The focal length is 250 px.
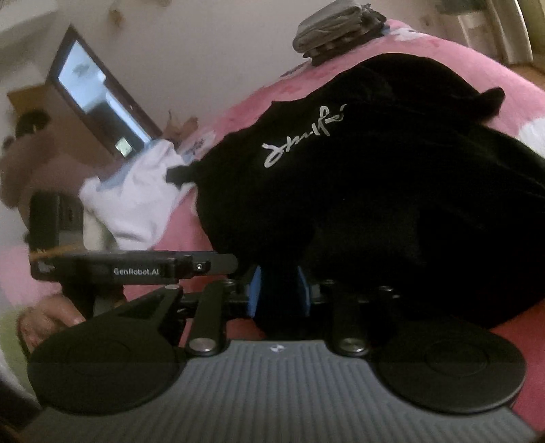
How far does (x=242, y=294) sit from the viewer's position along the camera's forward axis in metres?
0.097

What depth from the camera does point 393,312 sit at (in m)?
0.069

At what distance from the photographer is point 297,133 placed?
0.336m

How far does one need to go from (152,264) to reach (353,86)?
0.313 meters

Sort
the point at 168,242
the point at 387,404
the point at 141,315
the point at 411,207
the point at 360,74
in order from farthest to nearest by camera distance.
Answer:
the point at 168,242 > the point at 360,74 > the point at 411,207 > the point at 141,315 > the point at 387,404

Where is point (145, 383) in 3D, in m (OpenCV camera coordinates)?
(-0.028, 0.034, 0.041)

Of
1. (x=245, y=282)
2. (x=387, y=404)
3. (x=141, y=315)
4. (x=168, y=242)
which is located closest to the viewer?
(x=387, y=404)

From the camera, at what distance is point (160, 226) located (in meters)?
0.458

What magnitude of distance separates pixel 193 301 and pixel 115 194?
47.5 cm

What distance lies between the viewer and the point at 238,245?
391 mm

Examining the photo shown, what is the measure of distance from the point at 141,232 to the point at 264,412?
19.03 inches

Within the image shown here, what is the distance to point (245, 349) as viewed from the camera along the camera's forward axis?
5.7 cm

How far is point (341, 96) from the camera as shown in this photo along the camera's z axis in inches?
11.79

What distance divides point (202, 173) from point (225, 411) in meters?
0.501

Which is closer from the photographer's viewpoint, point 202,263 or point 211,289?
point 211,289

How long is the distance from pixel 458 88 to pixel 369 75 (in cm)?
12.9

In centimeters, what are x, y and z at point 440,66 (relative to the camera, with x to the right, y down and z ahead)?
(18.8, -18.5, 20.4)

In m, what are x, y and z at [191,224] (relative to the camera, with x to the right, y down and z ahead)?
(-0.141, -0.003, 0.401)

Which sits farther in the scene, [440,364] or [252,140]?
[252,140]

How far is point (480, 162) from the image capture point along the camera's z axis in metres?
0.135

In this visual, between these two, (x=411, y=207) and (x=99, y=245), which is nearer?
(x=411, y=207)

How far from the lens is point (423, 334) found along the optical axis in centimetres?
5.6

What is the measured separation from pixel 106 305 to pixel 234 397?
167mm
